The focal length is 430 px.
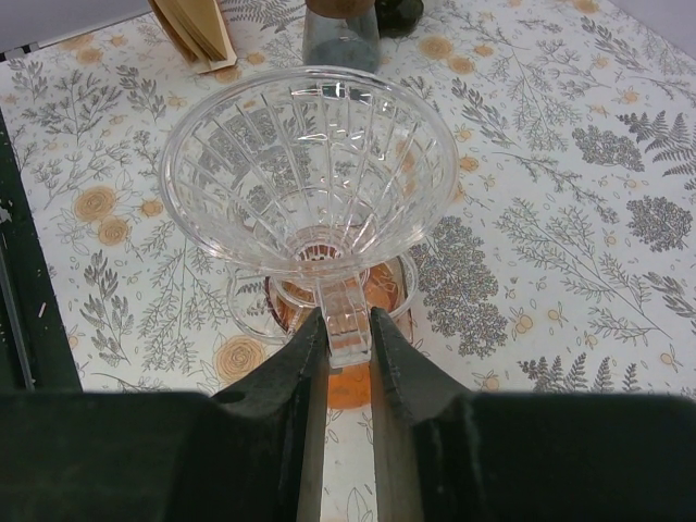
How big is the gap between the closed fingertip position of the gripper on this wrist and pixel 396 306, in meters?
0.204

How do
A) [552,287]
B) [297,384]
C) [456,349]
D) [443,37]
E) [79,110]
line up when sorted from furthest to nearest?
1. [443,37]
2. [79,110]
3. [552,287]
4. [456,349]
5. [297,384]

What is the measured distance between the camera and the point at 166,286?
359 mm

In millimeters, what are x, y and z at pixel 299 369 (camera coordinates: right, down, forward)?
(-11, 22, 90)

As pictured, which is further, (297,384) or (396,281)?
(396,281)

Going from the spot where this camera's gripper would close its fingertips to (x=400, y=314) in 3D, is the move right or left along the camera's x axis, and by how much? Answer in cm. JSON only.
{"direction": "right", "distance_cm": 4.1}

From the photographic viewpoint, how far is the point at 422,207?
16.7 centimetres

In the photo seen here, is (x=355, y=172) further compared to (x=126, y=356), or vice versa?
(x=126, y=356)

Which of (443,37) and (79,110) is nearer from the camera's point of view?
(79,110)

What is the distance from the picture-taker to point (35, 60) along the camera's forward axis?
1.621 feet

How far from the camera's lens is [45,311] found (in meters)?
0.356

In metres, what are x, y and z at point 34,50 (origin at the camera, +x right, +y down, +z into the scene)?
(-0.401, -0.271, 0.531)

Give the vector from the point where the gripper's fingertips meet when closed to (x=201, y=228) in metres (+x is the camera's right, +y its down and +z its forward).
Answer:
(-0.052, -0.033, 0.003)

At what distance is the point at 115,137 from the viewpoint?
43.7 cm

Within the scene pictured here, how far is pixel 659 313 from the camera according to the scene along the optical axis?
34.4 cm

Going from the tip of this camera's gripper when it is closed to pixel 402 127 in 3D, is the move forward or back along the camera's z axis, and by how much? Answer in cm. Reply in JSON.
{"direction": "forward", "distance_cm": 2.8}

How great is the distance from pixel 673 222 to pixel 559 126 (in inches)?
5.57

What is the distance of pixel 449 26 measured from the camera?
1.683 ft

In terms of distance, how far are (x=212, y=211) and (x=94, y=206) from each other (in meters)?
0.302

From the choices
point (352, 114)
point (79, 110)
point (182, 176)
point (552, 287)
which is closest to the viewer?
point (182, 176)

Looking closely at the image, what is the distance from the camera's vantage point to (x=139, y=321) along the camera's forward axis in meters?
0.345

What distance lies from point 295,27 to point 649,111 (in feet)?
1.348

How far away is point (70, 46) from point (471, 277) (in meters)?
0.537

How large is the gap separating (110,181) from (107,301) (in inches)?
5.13

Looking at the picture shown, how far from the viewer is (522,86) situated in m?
0.465

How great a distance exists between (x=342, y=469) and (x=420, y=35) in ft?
1.561

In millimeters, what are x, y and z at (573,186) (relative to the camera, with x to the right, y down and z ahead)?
(211, -75, 403)
